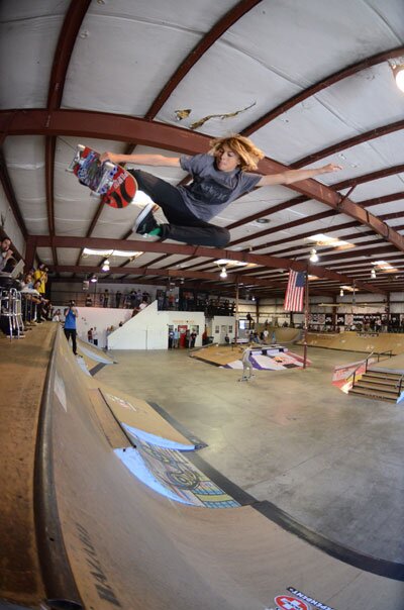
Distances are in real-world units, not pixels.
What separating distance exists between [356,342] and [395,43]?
1935 centimetres

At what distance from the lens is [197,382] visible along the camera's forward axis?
8992mm

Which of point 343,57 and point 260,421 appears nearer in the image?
point 343,57

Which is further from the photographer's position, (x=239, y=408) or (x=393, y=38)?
(x=239, y=408)

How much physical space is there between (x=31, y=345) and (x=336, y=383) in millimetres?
9328

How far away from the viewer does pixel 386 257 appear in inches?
473

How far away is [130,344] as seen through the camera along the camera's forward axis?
17.2 metres

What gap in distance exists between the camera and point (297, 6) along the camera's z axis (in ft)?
7.73

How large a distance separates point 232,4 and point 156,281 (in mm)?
20968

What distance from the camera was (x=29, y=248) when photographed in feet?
31.7

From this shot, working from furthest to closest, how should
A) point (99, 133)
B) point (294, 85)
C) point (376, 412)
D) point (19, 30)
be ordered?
1. point (376, 412)
2. point (99, 133)
3. point (294, 85)
4. point (19, 30)

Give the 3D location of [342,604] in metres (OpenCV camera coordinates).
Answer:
(0.89, 1.89, 1.76)

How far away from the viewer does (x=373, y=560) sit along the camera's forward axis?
7.74 ft

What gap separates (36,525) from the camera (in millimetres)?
668

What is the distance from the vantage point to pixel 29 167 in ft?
17.0

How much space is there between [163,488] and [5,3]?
14.6ft

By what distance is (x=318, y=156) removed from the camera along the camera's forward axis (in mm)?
4473

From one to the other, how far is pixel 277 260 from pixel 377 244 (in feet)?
12.7

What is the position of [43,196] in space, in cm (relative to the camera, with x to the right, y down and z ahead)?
(-372, -256, 658)

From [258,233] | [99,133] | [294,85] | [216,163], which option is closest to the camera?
[216,163]

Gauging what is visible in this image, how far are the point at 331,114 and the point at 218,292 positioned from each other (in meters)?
25.3

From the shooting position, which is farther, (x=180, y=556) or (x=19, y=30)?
(x=19, y=30)

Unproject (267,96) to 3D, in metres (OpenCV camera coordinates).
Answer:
(0.78, -2.49, 3.33)
